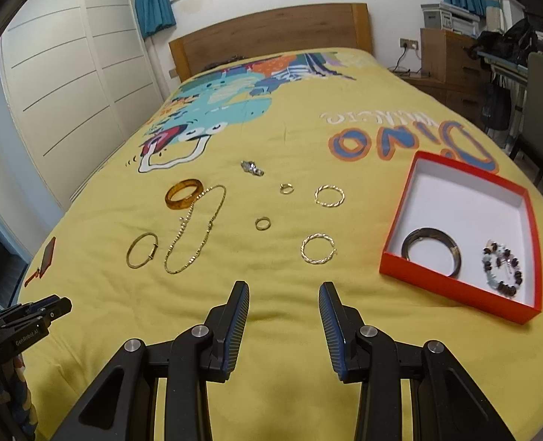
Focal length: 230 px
<question>Distance of the spot at pixel <189, 235> from the lens, in inches? A rough figure will do. Format: JSON</question>
<answer>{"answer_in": 13}</answer>
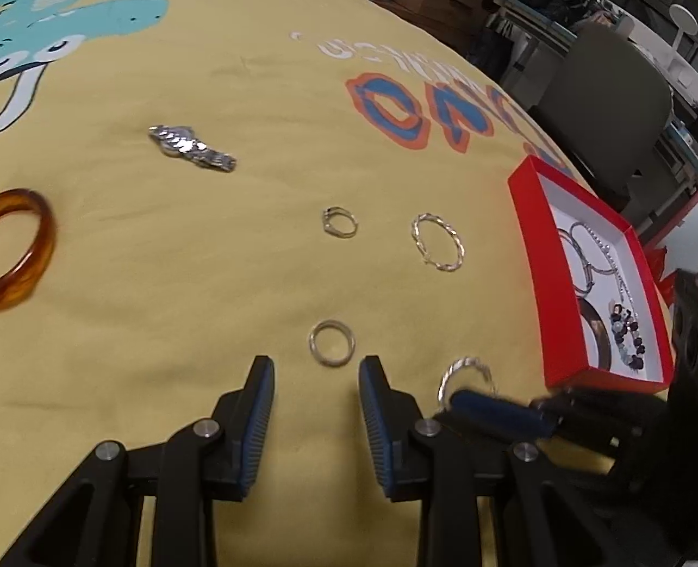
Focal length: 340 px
<question>Distance of the spot at pixel <523, 190> from the lens, in inches? A rough figure will do. Format: JSON</question>
<answer>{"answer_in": 10}</answer>
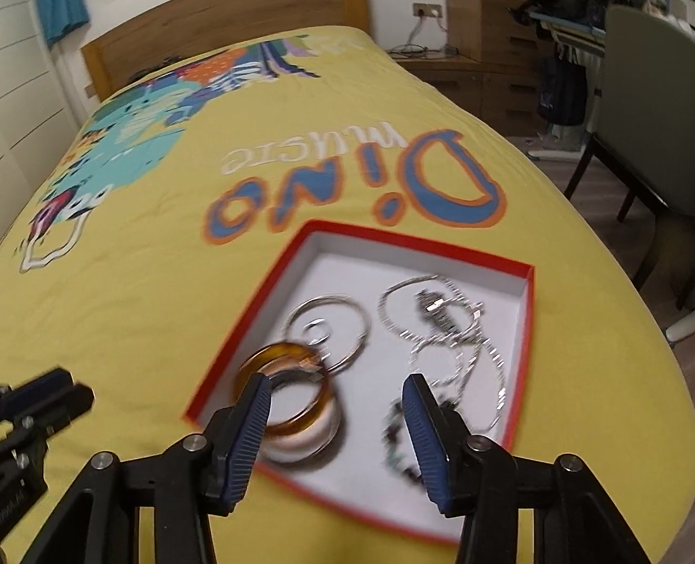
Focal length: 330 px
<question>Distance of the spot at pixel <386, 435> from the lens, in inches? A rough figure will do. Format: JSON</question>
<answer>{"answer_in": 8}</answer>
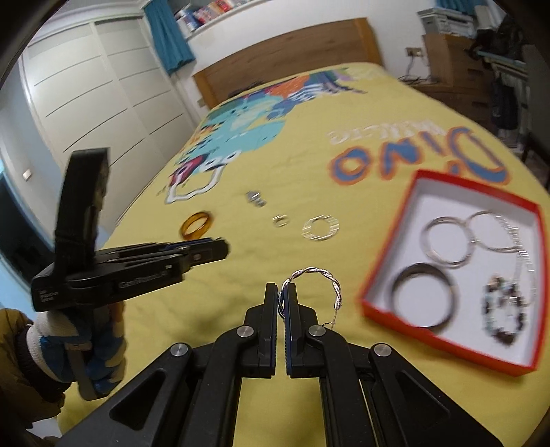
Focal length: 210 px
<question>Distance of the spot at pixel <429, 121> from the lens, in inches? A rough figure will do. Format: JSON</question>
<answer>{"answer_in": 15}</answer>
